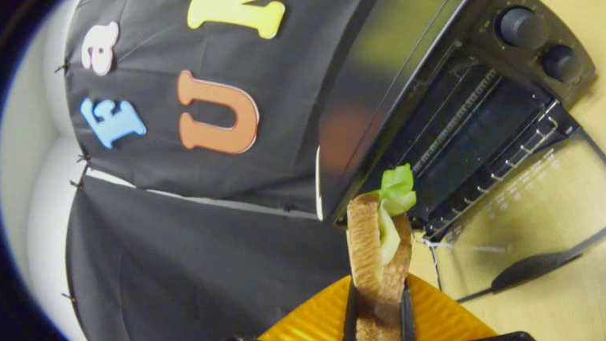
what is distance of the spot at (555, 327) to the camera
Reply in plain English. The camera is 4.3 inches from the spot at (555, 327).
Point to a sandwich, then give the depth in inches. (379, 260), 4.7 inches
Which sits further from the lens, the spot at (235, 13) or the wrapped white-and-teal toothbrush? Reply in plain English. I don't see any wrapped white-and-teal toothbrush in this image.
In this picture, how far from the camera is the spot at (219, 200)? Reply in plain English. 42.4 inches, roughly.
